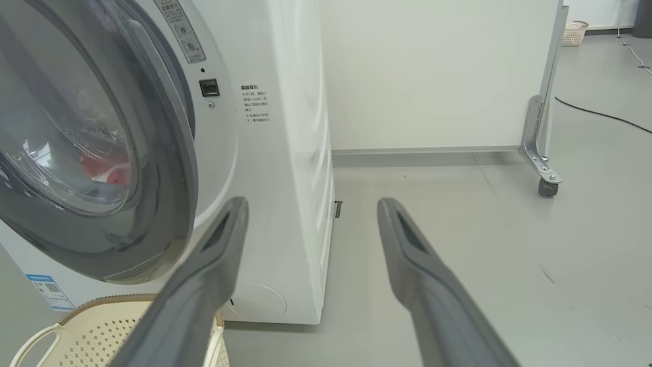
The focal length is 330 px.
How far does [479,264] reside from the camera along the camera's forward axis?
0.756 meters

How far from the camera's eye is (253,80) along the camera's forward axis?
15.07 inches

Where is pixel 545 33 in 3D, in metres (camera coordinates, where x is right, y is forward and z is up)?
(0.536, 0.875, 0.368)

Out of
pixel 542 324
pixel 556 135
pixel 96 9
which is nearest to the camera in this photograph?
pixel 96 9

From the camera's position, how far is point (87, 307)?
51.7 centimetres

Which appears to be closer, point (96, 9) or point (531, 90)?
point (96, 9)

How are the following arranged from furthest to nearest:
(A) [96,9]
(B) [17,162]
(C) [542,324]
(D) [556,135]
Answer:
1. (D) [556,135]
2. (C) [542,324]
3. (B) [17,162]
4. (A) [96,9]

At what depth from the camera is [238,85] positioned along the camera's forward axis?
0.386 m

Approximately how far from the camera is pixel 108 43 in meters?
0.261

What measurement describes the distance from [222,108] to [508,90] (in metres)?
0.840

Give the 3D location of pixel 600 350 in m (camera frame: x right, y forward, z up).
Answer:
(0.457, 0.563, -0.278)

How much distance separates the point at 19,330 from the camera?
0.651 metres

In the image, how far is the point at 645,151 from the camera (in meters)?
1.117

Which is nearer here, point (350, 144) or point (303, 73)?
point (303, 73)

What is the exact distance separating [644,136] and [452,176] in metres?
0.720

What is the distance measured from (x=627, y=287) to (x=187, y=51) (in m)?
0.877

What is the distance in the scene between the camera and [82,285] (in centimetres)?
59.2

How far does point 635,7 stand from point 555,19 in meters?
2.220

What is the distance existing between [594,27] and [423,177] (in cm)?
240.2

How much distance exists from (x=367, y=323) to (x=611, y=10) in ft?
9.885

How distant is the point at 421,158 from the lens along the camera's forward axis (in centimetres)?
119.8

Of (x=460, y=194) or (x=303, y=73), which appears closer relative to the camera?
(x=303, y=73)

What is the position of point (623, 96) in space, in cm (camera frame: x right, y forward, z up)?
(127.3, 151.9, 37.3)
